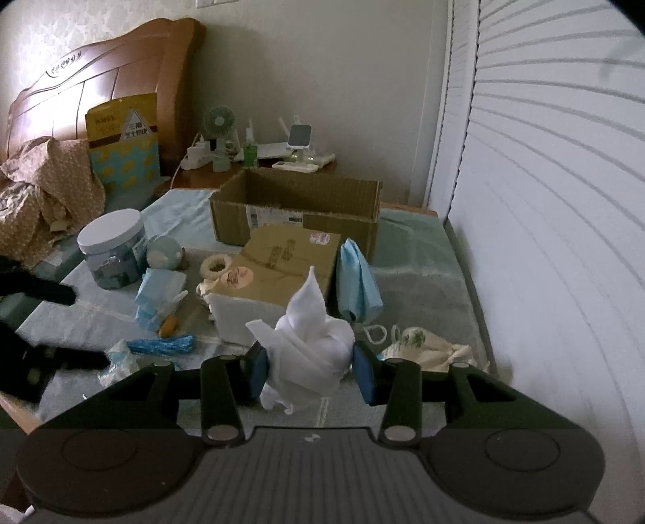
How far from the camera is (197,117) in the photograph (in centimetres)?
101.2

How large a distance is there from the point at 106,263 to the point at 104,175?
0.679 meters

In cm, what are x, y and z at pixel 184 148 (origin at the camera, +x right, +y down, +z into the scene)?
(-45.9, -45.3, 93.2)

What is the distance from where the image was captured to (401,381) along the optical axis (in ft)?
0.269

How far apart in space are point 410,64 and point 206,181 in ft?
2.491

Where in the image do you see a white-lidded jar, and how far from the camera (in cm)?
[113,250], 31.1 cm

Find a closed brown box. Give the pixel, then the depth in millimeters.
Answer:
[278,277], 263 millimeters

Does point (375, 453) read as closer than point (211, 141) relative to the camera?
Yes

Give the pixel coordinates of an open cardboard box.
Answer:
[298, 210]

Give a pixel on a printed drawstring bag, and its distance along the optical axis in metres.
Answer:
(427, 348), 0.234 metres

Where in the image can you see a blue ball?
(163,251)

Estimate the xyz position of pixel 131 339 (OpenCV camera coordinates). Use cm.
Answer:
(-19.3, 6.7, 27.2)

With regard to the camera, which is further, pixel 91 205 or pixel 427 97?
pixel 427 97

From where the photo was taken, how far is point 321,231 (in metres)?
0.368

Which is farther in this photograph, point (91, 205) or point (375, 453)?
point (91, 205)

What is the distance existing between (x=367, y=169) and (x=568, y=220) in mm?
924

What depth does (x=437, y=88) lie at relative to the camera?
0.784m

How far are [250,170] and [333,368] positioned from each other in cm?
42.9

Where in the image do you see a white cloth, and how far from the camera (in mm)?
(312, 343), 135 mm

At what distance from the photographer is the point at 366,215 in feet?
1.578

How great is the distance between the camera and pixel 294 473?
4.5 centimetres

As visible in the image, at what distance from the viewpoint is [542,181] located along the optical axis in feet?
0.699

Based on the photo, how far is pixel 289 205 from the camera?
0.501m
